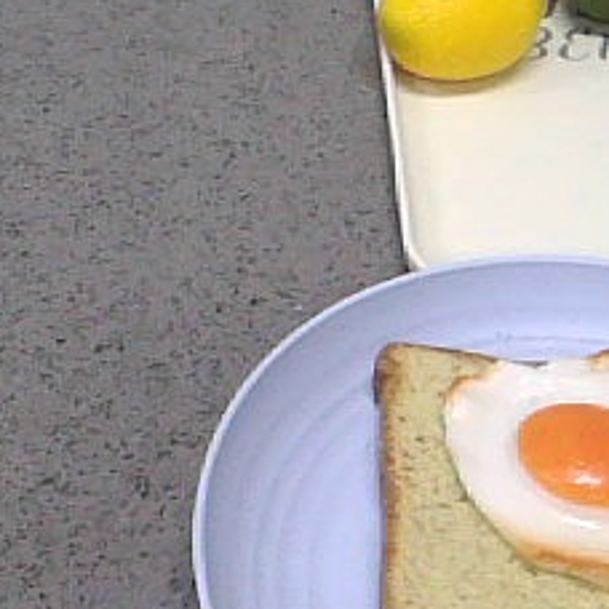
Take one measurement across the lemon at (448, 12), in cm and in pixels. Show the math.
Real size ≈ 7.0 cm
Opposite edges: (377, 12), (543, 12)
Size in pixels = 543 − 377 = 166 px
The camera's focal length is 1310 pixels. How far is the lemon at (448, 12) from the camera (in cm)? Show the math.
Distance = focal length × real size ÷ size in pixels = 1310 × 7.0 ÷ 166 = 55.2 cm
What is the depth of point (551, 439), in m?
0.362
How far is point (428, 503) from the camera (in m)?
0.358
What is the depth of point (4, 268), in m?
0.470
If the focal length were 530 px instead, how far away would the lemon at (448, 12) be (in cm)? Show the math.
Distance = focal length × real size ÷ size in pixels = 530 × 7.0 ÷ 166 = 22.3 cm
